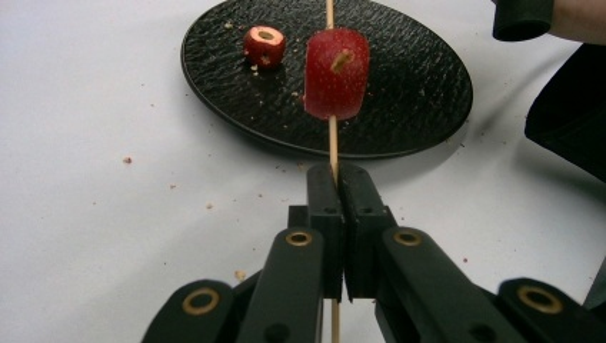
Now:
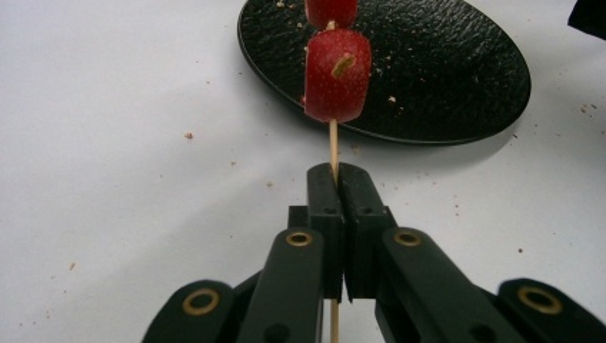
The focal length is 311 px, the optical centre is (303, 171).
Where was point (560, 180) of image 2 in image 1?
[506, 187]
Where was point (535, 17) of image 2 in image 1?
[482, 31]
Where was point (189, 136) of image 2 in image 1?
[127, 160]
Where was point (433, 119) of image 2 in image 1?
[378, 132]
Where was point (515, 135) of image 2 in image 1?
[462, 144]
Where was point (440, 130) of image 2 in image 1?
[383, 143]
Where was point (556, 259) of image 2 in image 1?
[501, 266]
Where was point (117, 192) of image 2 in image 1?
[45, 223]
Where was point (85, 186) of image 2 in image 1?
[7, 220]
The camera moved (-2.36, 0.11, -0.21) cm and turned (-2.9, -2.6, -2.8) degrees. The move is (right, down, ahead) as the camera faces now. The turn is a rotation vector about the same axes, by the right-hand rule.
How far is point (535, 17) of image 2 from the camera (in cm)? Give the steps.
Match in image 1: (482, 31)
Lens distortion: small
With the camera's turn undone = (482, 31) rotated by (2.9, 2.6, 2.8) degrees = (513, 17)
Parallax in x = 513 − 535 = -22 px
Pixels from centre = 513 − 303 = 210 px
Depth = (focal length × move right − pixels from centre × move ahead) / parallax = (311 × (-2.36) − 210 × (-0.21)) / (-22) = (-733.96 − (-44.1)) / (-22) = -689.86 / (-22) = 31.4 cm
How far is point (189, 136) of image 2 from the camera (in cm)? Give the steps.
Match in image 1: (127, 160)
Lens distortion: small
With the camera's turn undone = (127, 160) rotated by (2.9, 2.6, 2.8) degrees = (146, 137)
Parallax in x = 146 − 189 = -43 px
Pixels from centre = 146 − 303 = -157 px
Depth = (focal length × move right − pixels from centre × move ahead) / parallax = (311 × (-2.36) − (-157) × (-0.21)) / (-43) = (-733.96 − 32.97) / (-43) = -766.93 / (-43) = 17.8 cm
